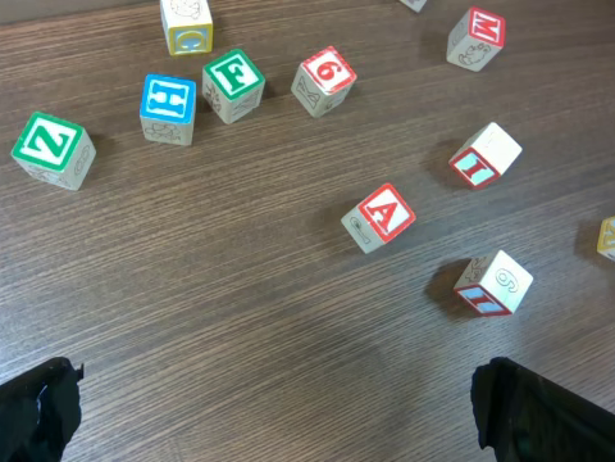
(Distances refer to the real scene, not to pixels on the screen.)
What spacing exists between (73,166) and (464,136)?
10.82 inches

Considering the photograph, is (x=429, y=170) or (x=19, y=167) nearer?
(x=19, y=167)

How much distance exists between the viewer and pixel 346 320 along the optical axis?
26.6cm

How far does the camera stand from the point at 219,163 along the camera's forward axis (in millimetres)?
272

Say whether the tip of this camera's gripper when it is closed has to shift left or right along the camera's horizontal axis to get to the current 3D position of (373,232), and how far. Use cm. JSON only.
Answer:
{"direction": "right", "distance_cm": 4.6}

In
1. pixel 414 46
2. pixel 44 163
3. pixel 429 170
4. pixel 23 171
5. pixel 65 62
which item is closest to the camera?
pixel 44 163

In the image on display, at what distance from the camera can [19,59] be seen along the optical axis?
256mm

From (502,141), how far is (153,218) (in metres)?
0.241

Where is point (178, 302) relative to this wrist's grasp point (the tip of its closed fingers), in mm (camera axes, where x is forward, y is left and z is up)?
(148, 70, -8)

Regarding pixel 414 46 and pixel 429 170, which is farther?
pixel 414 46

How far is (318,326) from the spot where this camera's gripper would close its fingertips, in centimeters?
16.8

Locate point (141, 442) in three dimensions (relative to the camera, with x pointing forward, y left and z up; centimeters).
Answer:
(21.9, 9.0, -11.4)

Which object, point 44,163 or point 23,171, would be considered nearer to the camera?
point 44,163

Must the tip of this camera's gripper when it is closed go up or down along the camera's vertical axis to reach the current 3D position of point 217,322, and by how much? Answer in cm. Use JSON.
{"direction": "down", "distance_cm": 2.1}

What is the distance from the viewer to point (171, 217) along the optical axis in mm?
255

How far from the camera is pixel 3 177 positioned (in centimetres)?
23.5

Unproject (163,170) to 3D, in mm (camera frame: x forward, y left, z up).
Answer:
(261, 92, 39)

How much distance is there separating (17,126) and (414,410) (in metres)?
0.302

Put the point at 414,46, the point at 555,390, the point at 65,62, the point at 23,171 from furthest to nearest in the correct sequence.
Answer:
the point at 414,46 > the point at 65,62 > the point at 23,171 > the point at 555,390

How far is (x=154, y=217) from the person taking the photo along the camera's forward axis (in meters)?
0.252

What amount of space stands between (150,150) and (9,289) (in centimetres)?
11.4

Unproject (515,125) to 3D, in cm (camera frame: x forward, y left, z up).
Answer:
(34.4, -16.8, 8.5)

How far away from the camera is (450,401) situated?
0.269 metres

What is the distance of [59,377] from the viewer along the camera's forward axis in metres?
0.085

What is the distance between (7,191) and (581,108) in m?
0.440

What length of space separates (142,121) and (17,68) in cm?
9.6

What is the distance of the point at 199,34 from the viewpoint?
0.271 meters
